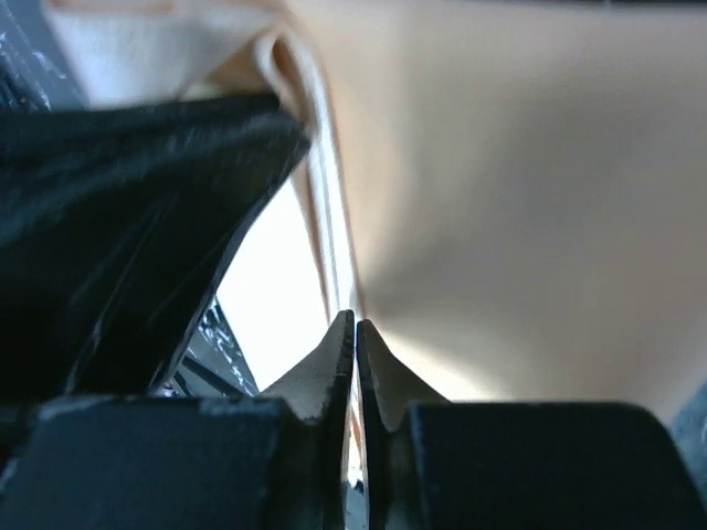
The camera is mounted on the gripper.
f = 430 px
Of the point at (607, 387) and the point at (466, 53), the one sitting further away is the point at (607, 387).
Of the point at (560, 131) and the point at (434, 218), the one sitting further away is the point at (434, 218).
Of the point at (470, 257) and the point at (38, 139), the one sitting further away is the point at (470, 257).
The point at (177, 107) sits 93 mm from the camera.
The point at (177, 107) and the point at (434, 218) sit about 65 mm from each other.
